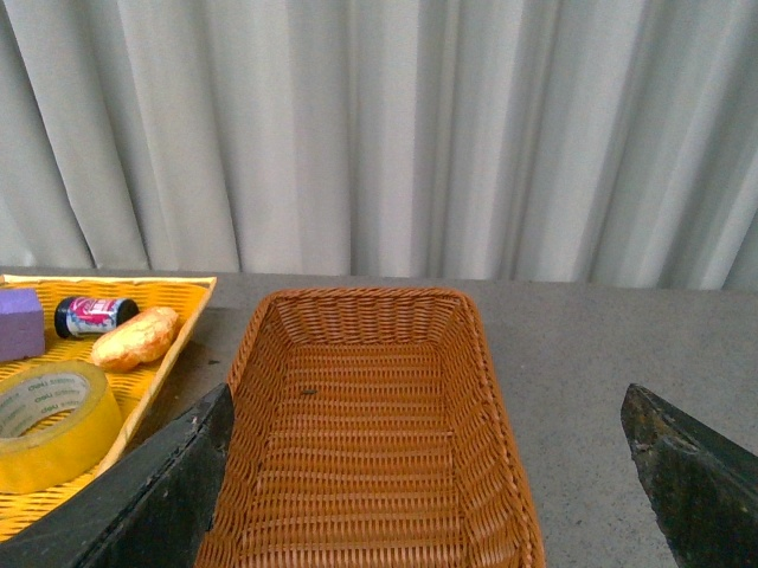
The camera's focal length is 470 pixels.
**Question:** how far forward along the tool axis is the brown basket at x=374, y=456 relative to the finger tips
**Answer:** Around 8.1 inches to go.

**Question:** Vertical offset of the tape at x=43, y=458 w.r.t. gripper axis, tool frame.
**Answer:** That's 9.0 inches down, gripper frame.

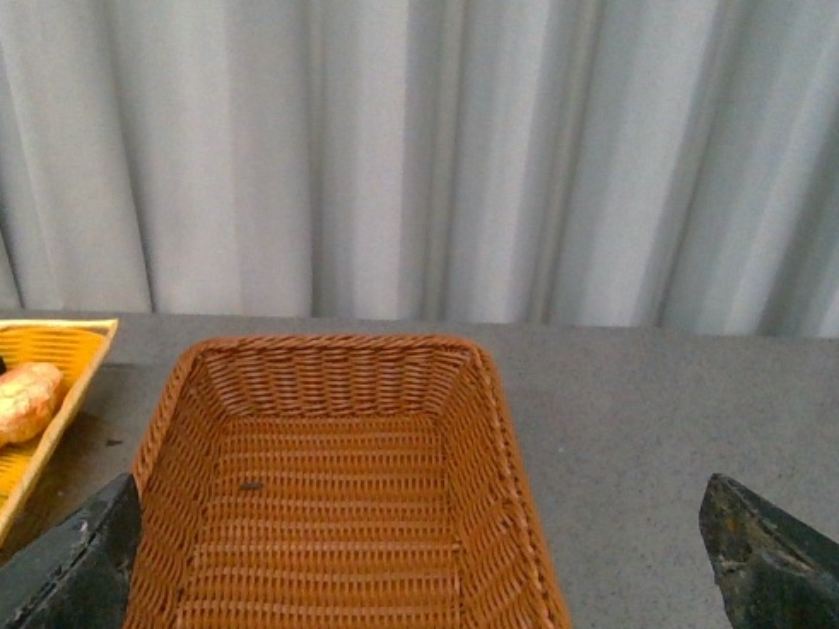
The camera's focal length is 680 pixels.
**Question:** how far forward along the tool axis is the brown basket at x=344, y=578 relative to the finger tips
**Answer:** Around 8.1 inches to go.

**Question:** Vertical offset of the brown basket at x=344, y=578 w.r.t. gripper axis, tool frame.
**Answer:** That's 10.2 inches down, gripper frame.

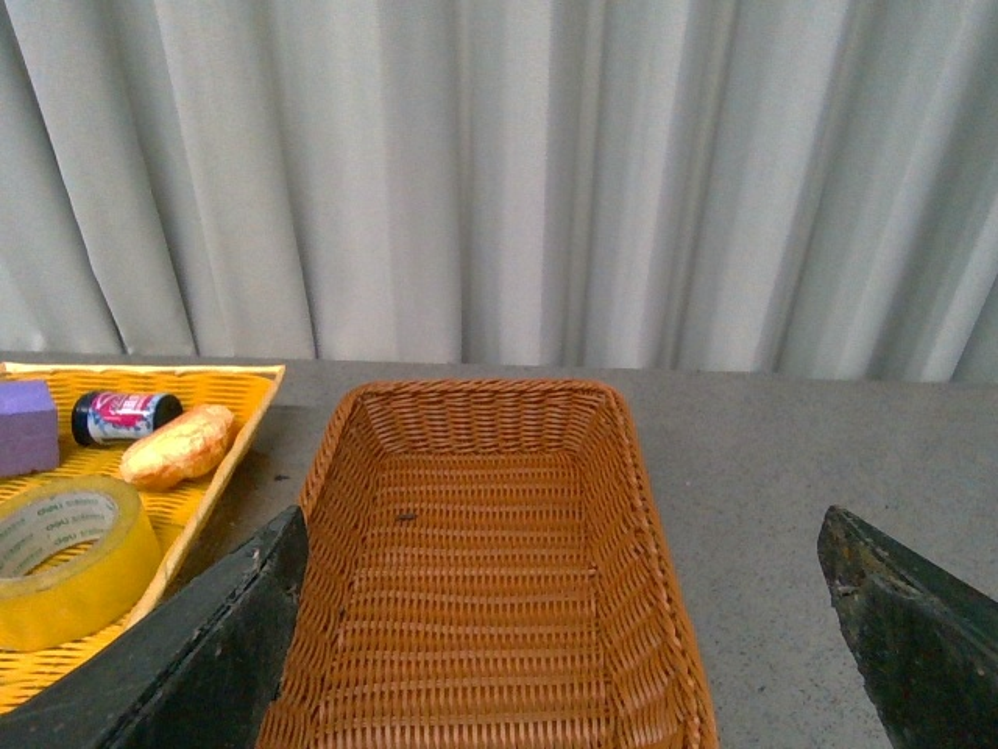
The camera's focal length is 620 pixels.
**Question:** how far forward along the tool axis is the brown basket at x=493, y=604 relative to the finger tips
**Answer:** Around 8.0 inches to go.

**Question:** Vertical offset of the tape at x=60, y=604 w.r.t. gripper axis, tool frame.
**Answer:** That's 9.1 inches down, gripper frame.

